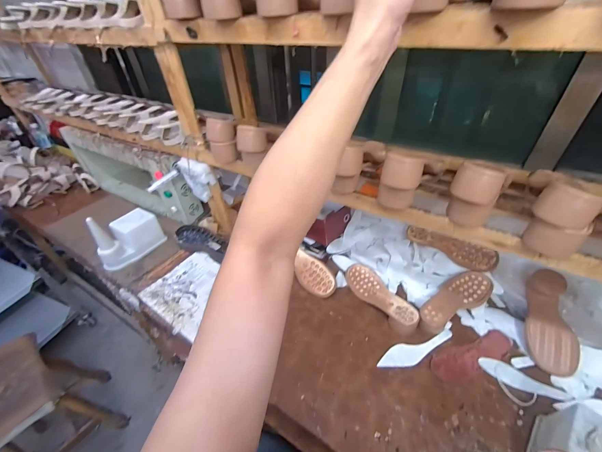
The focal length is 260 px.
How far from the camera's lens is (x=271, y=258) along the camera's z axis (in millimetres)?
269

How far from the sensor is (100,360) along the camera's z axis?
4.275 feet

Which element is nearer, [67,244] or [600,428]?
[600,428]

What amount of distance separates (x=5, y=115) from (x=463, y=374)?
9.439 feet

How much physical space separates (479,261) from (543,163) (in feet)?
0.913

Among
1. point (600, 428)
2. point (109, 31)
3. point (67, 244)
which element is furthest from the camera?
point (67, 244)

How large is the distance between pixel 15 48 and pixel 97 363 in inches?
71.96

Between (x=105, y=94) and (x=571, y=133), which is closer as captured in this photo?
(x=571, y=133)

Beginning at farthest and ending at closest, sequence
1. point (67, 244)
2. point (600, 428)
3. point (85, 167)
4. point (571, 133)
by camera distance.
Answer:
point (85, 167), point (67, 244), point (571, 133), point (600, 428)

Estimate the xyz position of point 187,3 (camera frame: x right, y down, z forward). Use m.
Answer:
(-0.212, -0.415, 0.493)

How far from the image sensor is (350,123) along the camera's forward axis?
267mm

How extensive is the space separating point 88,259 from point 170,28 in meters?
0.789

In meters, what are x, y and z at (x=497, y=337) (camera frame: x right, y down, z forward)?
(0.468, 0.265, 0.626)

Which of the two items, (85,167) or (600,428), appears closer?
(600,428)

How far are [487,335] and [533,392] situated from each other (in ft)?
0.417

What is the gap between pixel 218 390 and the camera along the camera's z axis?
0.669 feet

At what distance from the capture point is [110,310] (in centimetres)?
154.6

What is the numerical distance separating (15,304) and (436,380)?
167.3 centimetres

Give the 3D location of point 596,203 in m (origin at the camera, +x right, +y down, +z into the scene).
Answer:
(0.384, -0.029, 0.343)

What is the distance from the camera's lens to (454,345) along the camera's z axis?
0.619m

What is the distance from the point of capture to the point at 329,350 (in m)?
0.640

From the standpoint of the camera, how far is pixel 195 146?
2.445 feet

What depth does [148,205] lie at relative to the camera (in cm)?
113.9
